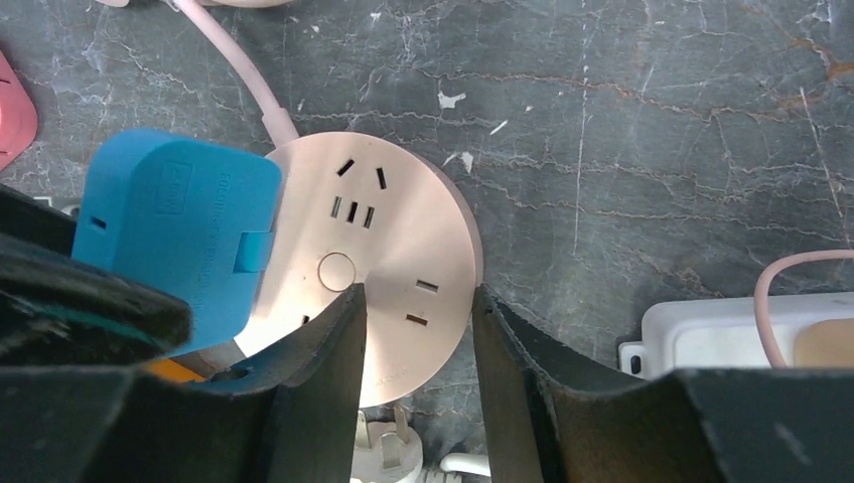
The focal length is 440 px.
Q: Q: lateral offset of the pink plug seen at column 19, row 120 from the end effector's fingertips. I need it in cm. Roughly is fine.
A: 19 cm to the left or so.
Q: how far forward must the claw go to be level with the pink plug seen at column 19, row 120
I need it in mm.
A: Roughly 93 mm ahead of the tips.
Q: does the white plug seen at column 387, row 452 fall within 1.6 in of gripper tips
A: Nope.
